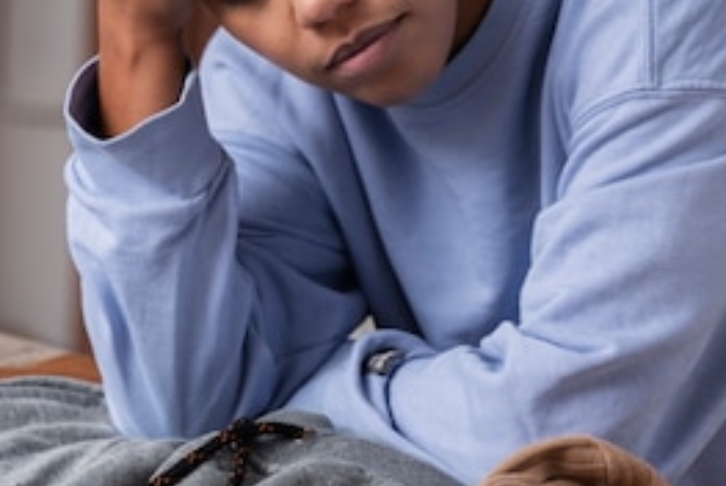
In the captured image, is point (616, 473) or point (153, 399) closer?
point (616, 473)

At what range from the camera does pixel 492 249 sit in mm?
1684

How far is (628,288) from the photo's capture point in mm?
1471

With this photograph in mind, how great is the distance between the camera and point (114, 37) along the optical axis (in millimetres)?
1616

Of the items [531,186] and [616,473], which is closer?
[616,473]

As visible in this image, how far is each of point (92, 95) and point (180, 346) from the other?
0.59 ft

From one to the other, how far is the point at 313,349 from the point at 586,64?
1.06 feet

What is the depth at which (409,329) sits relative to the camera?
1.81 metres

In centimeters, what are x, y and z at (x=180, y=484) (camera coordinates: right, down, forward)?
(-11, 14, 148)

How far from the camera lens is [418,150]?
1690 millimetres

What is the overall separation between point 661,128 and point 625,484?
10.0 inches

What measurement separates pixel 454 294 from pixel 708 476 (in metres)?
0.21

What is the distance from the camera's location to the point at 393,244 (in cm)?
174

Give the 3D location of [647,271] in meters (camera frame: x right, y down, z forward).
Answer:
(0.17, 0.02, 1.47)

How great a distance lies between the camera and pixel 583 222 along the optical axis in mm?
1487

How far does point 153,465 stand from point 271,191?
318mm

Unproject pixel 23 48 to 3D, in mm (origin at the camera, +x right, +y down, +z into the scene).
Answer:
(-610, -349, 4479)

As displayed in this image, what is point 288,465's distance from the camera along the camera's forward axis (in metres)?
1.48

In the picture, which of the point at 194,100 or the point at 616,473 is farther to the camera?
the point at 194,100

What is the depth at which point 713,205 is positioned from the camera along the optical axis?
148 centimetres

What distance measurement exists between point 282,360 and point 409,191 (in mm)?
147
